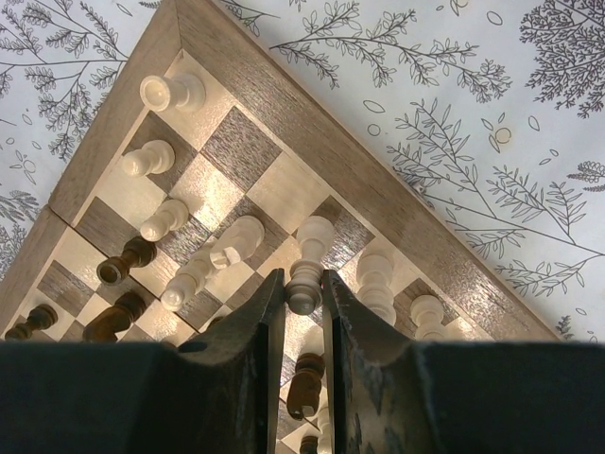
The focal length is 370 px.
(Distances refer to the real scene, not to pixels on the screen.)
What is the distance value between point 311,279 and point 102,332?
0.413ft

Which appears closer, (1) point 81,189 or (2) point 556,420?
(2) point 556,420

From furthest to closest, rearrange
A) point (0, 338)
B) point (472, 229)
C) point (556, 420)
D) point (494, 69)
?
1. point (0, 338)
2. point (472, 229)
3. point (494, 69)
4. point (556, 420)

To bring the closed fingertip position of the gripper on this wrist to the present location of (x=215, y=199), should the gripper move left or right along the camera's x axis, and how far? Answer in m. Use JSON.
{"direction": "left", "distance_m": 0.045}

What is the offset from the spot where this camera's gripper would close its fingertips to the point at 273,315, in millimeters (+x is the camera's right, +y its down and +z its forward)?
(-8, 6, -38)

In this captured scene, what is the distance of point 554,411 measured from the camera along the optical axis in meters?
0.029

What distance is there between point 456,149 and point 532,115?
0.037 m

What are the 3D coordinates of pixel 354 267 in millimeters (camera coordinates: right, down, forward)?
(24, 19, 190)

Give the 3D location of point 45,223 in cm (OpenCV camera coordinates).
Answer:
(-15.2, -0.4, 21.3)

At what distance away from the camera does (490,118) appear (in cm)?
17.8

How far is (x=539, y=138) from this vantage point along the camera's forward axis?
0.582ft

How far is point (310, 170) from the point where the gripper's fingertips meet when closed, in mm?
55

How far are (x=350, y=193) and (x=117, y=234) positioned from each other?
132 mm

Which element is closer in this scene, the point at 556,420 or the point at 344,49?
the point at 556,420

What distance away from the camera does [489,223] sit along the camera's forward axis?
0.196 m

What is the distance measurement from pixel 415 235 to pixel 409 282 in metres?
0.026

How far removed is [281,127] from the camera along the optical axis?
0.562 ft

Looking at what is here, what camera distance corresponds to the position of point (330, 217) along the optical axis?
0.601 ft

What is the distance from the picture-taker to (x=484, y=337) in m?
0.192

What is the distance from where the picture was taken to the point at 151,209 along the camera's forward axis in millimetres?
198

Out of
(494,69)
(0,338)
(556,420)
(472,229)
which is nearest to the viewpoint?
(556,420)

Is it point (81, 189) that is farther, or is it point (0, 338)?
point (0, 338)

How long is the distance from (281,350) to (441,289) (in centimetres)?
9.0

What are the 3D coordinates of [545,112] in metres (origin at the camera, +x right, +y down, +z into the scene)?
(0.113, -0.056, 0.173)

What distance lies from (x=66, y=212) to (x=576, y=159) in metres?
0.270

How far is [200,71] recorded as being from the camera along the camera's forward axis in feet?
0.551

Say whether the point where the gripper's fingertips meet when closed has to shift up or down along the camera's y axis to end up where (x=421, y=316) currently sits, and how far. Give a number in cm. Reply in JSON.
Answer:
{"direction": "down", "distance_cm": 2.4}
